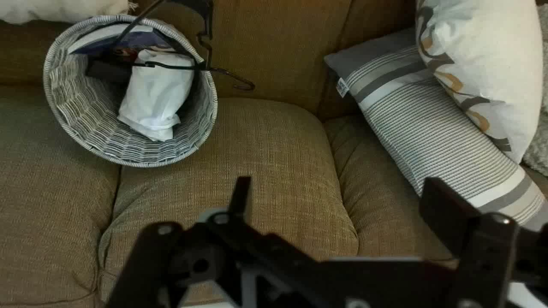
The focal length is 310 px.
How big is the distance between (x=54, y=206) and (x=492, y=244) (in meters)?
0.68

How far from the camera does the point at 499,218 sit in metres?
0.12

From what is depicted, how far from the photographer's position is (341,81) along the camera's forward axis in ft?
2.78

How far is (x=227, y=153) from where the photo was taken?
69.1cm

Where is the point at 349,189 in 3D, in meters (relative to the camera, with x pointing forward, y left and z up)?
(0.839, -0.195, -0.091)

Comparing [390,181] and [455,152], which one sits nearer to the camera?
[455,152]

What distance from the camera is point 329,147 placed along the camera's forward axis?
886 millimetres

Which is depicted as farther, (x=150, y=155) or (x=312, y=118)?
(x=312, y=118)

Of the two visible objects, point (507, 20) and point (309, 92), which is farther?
point (309, 92)

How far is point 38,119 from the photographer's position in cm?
64.0

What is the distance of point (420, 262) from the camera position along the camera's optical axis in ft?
0.31

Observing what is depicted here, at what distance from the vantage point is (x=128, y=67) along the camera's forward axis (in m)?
0.65

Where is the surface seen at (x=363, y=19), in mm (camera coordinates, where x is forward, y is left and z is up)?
(850, -237, 367)

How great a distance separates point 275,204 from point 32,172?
461mm

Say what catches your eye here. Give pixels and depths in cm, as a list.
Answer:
- basket (81, 115): 60.2 cm
- pillow case (158, 92): 64.9 cm

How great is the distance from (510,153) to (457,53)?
0.28 meters

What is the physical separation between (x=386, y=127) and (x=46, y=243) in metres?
0.76

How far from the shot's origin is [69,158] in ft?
2.04
